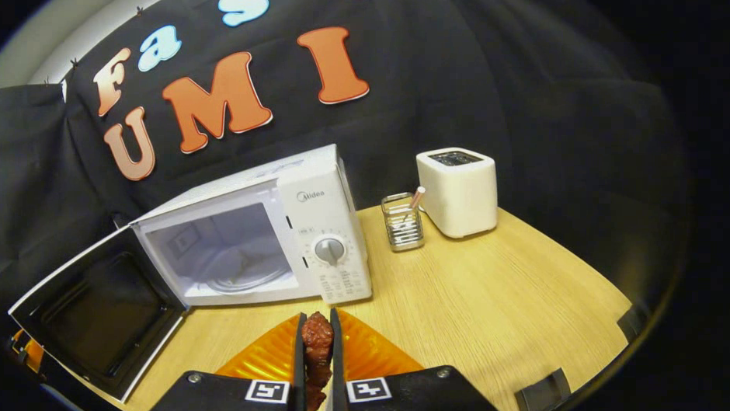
Question: Order the spot at x=290, y=112 and the spot at x=183, y=304 by distance to the camera: which is closest?
Answer: the spot at x=183, y=304

Question: For the spot at x=317, y=104 and the spot at x=368, y=299, whose distance to the camera is larger?
Answer: the spot at x=317, y=104

Question: The spot at x=363, y=65 is how far from the camera?
Answer: 0.623 m

Question: which of the spot at x=158, y=346 and the spot at x=137, y=269 does the camera see from farther away
Answer: the spot at x=137, y=269

Question: Estimate the distance that separates the spot at x=137, y=269 and the spot at x=317, y=104.
Answer: 0.649 m

